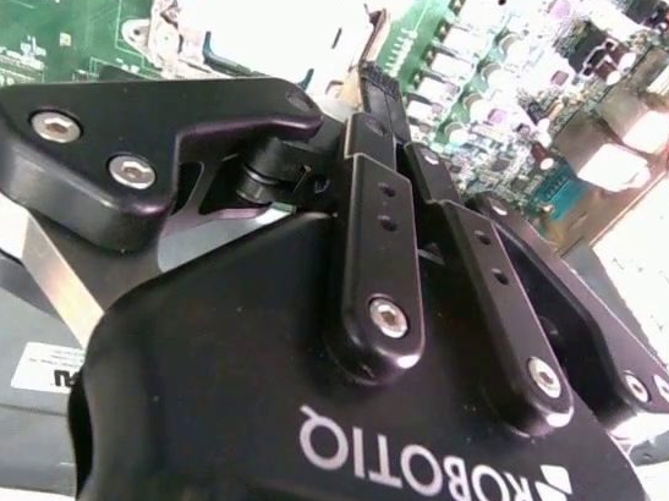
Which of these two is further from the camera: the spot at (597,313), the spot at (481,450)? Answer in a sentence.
For the spot at (597,313) versus the spot at (481,450), the deeper object is the spot at (597,313).
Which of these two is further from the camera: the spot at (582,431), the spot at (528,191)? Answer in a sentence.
For the spot at (582,431) versus the spot at (528,191), the deeper object is the spot at (528,191).
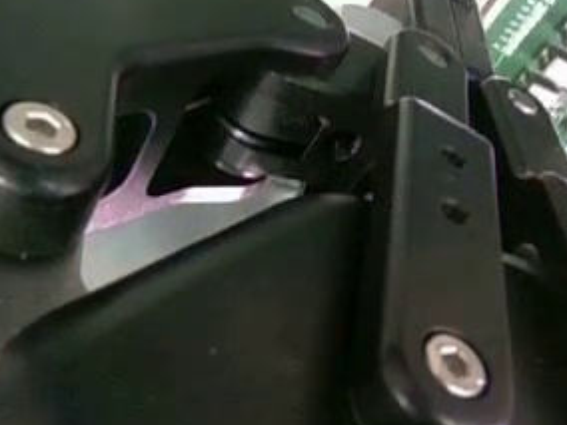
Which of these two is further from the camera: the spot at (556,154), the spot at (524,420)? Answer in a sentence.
For the spot at (556,154) versus the spot at (524,420), the deeper object is the spot at (556,154).
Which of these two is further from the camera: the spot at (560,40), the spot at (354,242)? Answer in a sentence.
For the spot at (560,40) versus the spot at (354,242), the deeper object is the spot at (560,40).
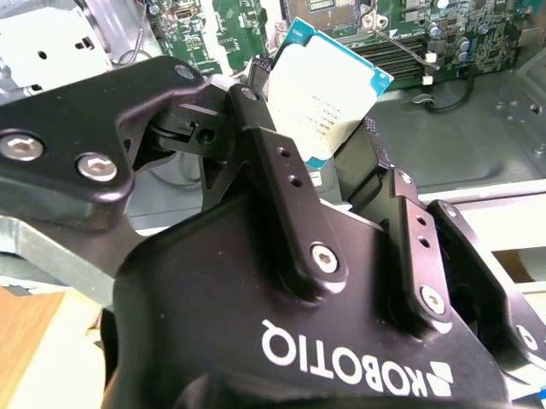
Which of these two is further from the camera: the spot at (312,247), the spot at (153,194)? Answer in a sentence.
For the spot at (312,247) versus the spot at (153,194), the deeper object is the spot at (153,194).
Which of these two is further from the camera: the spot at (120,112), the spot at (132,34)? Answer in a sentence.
For the spot at (120,112) versus the spot at (132,34), the deeper object is the spot at (132,34).
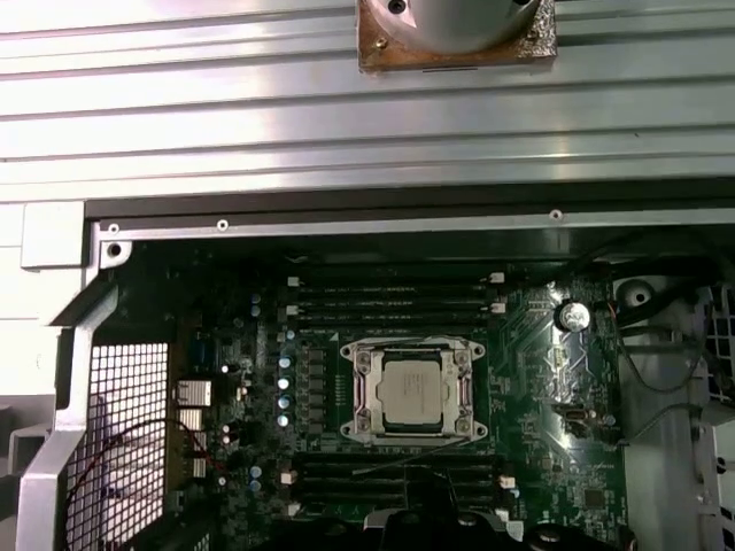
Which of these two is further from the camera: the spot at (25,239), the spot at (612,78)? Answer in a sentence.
For the spot at (25,239) versus the spot at (612,78), the deeper object is the spot at (612,78).
